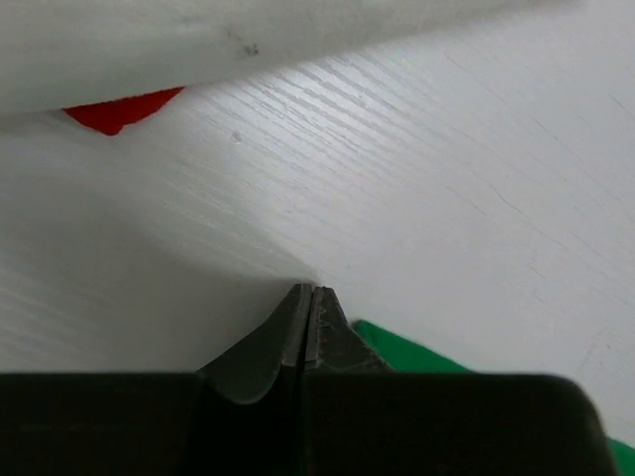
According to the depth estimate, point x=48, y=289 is five inches from the camera.
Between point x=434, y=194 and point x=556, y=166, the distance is two inches.
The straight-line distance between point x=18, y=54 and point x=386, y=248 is four inches.
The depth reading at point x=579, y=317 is eight inches.
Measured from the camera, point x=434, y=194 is six inches away.
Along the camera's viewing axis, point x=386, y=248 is six inches out.
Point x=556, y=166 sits seven inches from the camera.
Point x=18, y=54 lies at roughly three inches from the camera.
